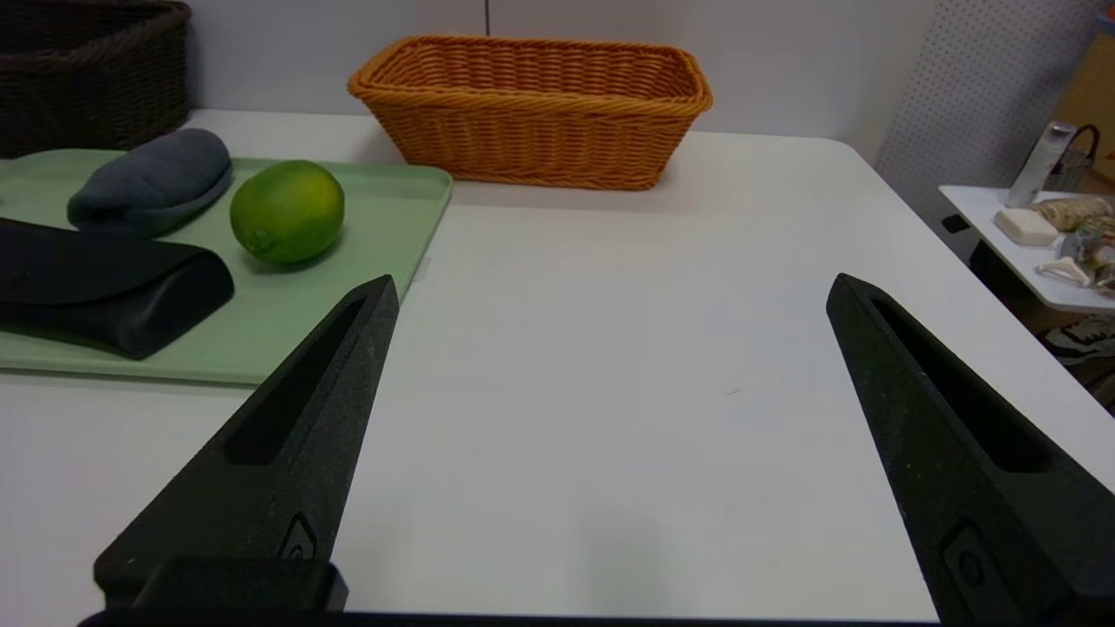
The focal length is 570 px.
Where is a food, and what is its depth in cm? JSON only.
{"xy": [288, 201], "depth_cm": 34.6}
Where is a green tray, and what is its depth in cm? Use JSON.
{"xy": [230, 351], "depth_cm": 31.2}
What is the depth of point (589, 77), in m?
0.572
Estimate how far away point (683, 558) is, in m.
0.229
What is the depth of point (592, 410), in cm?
29.0
